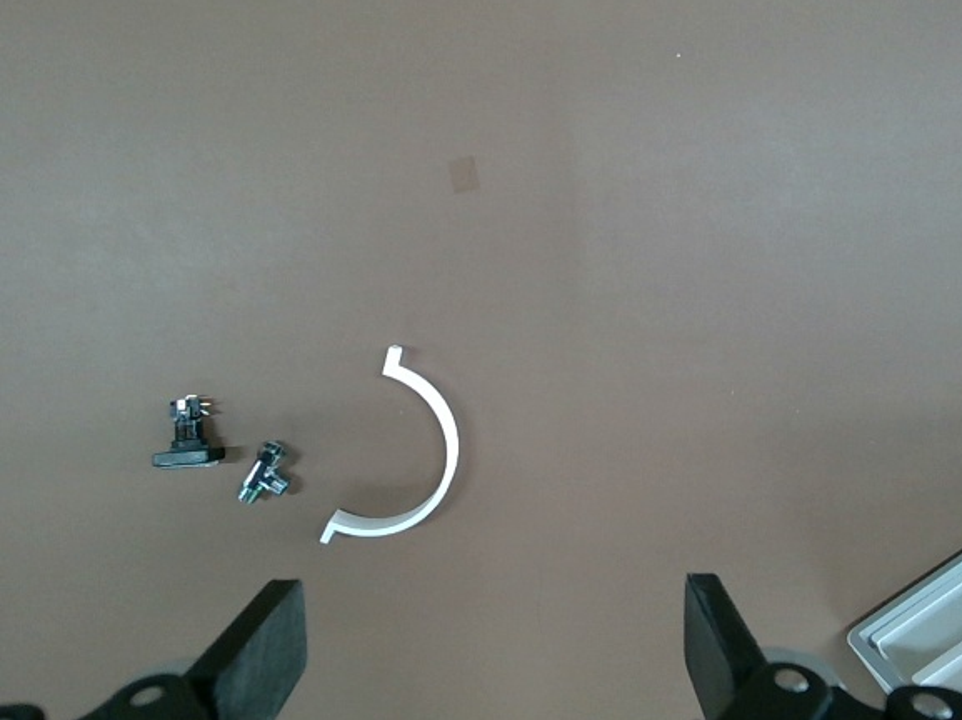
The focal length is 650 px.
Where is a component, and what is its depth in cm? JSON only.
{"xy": [190, 452], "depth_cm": 59.4}
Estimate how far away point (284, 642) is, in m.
0.139
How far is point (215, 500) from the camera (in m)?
0.616
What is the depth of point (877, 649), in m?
0.592
